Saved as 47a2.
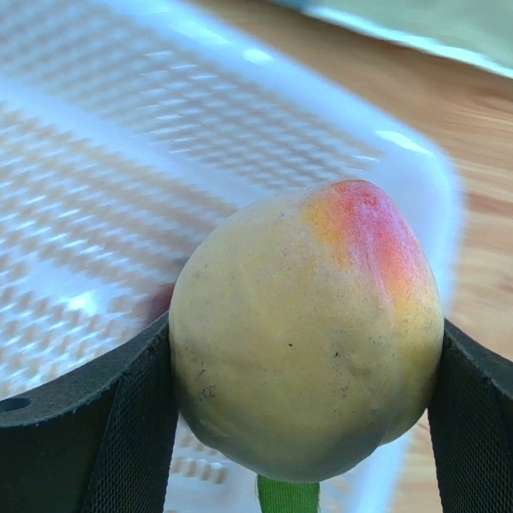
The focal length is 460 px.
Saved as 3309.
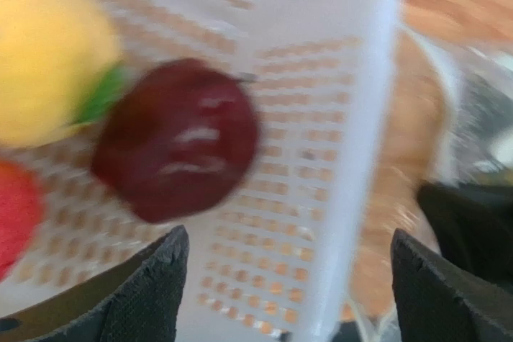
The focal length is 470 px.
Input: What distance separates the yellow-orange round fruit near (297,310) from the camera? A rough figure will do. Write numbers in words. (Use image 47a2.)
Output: Ten centimetres
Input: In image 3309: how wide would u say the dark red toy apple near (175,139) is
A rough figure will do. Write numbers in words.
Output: Eight centimetres
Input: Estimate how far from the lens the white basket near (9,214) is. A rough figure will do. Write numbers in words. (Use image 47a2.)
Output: Twenty-six centimetres
